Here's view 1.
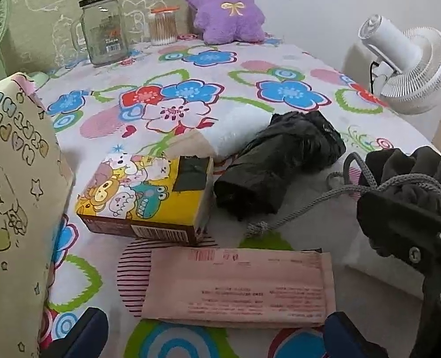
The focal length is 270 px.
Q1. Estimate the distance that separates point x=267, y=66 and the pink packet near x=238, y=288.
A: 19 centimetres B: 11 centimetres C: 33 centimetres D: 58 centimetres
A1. C

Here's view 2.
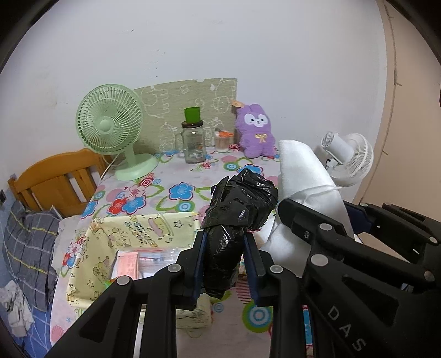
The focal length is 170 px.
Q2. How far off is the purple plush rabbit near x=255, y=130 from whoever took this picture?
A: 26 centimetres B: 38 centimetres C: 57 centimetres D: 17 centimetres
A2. C

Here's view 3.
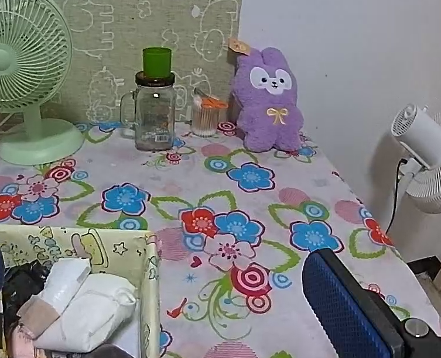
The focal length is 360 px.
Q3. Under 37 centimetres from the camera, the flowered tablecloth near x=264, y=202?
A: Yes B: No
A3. B

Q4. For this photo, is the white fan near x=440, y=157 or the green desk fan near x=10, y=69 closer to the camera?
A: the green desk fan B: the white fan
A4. A

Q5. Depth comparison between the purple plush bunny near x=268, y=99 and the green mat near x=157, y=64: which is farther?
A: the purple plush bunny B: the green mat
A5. A

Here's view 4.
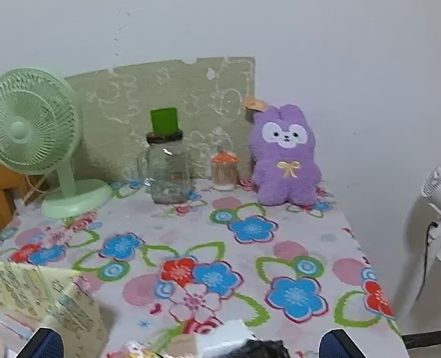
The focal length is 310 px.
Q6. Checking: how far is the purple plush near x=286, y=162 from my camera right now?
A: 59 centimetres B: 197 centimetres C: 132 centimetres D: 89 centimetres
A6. A

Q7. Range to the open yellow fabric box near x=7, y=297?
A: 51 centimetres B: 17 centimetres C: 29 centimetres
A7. C

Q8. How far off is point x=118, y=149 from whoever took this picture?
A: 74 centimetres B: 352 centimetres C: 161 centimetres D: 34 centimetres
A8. A

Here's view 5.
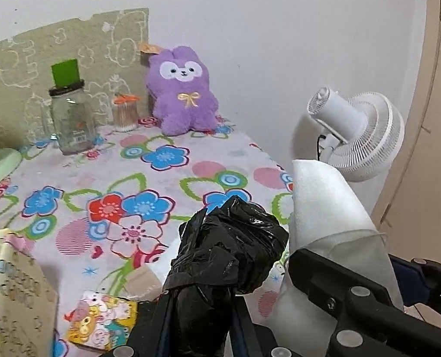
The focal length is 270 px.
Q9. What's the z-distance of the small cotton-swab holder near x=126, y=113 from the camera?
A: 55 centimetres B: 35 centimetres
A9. A

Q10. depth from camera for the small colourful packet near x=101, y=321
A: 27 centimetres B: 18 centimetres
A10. B

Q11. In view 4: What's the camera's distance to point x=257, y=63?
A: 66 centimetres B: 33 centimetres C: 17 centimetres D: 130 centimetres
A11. A

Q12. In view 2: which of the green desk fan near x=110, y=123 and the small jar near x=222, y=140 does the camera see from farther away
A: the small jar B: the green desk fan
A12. A

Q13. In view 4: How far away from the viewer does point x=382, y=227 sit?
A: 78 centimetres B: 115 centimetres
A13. A

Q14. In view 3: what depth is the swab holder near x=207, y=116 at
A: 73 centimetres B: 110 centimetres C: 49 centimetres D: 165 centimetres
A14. A

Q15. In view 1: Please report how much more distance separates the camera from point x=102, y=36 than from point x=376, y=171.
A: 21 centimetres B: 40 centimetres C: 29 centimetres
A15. C

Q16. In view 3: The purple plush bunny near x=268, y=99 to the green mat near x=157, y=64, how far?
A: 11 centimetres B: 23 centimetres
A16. B

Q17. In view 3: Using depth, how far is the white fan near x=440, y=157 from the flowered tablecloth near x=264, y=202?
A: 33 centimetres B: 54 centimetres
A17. B

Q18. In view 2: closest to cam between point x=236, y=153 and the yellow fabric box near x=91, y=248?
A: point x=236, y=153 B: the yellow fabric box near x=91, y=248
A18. B

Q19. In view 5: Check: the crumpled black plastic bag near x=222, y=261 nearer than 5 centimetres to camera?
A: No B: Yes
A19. A

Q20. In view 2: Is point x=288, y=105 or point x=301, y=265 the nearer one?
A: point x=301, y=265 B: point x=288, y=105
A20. A

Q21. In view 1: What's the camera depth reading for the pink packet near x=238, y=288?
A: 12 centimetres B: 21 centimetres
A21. A

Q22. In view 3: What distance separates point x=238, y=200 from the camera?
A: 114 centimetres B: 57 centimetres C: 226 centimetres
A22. B

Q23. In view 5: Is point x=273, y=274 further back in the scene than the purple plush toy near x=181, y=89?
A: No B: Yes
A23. A

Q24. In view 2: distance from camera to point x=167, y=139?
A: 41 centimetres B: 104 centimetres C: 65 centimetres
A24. C

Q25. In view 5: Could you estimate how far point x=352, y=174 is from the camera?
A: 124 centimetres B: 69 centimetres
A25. B

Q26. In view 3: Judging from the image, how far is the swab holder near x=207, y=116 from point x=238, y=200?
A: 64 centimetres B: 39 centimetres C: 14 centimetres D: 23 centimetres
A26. D

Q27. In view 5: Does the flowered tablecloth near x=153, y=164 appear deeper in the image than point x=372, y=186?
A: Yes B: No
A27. B

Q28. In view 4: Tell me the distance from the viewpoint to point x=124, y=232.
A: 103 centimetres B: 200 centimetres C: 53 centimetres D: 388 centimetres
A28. C

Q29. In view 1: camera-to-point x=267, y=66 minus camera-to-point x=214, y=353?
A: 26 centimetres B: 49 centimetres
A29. A

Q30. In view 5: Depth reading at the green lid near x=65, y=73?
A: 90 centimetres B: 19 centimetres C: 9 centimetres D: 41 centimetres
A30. D

